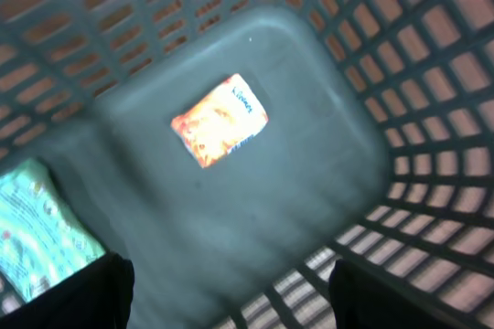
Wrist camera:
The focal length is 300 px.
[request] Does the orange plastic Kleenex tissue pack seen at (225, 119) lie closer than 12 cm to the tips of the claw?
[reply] no
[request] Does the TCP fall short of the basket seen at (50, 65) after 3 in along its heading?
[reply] yes
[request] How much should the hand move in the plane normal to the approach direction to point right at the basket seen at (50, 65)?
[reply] 11.4 cm to the left; 4.7 cm up
